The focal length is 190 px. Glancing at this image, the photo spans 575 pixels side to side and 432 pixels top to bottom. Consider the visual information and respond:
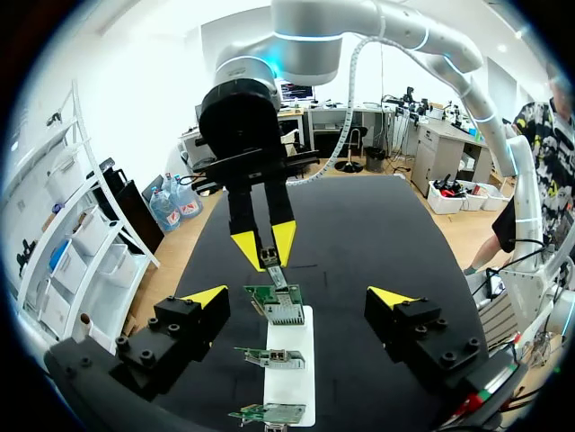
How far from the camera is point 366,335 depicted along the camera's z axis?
269 millimetres

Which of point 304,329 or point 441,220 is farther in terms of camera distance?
point 441,220

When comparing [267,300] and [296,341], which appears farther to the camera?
[296,341]

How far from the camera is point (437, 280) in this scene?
31.6 centimetres

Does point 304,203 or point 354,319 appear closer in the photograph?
point 354,319

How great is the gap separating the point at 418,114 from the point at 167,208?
9.151 ft

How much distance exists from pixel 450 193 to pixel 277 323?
1.939 meters

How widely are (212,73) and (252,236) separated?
132.70 inches

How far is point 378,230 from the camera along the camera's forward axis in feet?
1.477

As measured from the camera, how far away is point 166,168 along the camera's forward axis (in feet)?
6.750

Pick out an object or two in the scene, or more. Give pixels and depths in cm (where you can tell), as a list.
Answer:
- holder (293,378): 22.4 cm
- module (270,260)

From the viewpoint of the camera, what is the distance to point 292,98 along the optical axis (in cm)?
230.4

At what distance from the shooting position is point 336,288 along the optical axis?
350mm

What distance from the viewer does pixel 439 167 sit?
4.752 ft

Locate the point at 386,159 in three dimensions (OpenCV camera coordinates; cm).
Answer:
(132.8, -88.2, 245.2)

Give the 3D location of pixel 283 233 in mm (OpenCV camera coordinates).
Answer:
(-12, 13, 184)

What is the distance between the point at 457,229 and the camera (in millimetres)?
1310

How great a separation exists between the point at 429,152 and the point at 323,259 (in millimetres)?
1833
